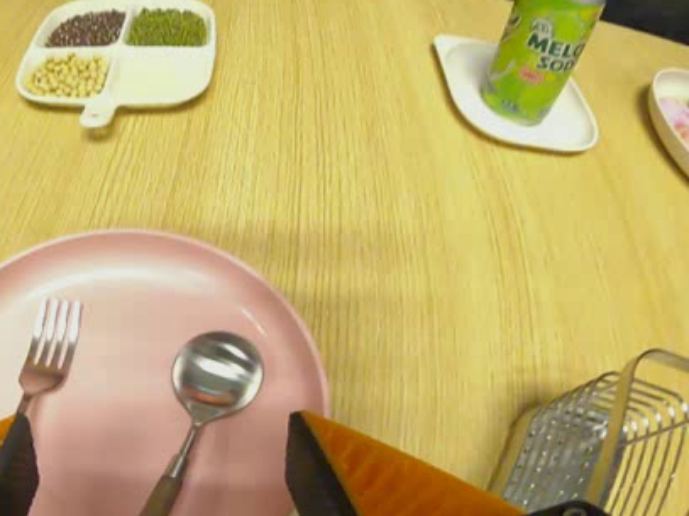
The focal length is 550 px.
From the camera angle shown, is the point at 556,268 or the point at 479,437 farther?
the point at 556,268

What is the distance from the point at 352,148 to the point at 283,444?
0.785 ft

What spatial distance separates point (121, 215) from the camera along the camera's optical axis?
0.326 m

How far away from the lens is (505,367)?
0.312 m

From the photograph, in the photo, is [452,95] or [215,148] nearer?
[215,148]

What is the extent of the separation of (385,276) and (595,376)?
0.157 metres

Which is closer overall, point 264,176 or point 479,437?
point 479,437

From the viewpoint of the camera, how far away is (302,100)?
418mm

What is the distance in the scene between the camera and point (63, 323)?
267mm

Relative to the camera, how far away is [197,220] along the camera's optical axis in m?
0.334

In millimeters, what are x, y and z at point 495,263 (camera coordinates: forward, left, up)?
(353, -99, -6)

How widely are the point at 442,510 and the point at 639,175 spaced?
42.8 cm

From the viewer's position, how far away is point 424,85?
455mm

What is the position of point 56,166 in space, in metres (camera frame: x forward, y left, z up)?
(0.339, 0.196, 0.071)

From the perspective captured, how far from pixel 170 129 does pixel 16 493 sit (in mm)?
327

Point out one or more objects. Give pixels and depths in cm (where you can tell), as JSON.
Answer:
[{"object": "spoon", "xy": [219, 374], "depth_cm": 26.4}, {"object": "wire cutlery holder", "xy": [628, 440]}, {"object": "metal fork", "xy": [51, 349], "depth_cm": 25.9}, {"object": "green bottle", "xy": [549, 19], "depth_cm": 34.9}, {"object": "pink plate", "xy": [121, 281], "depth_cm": 28.8}]

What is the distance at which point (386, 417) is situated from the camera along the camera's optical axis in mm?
285

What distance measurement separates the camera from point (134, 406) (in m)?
0.255
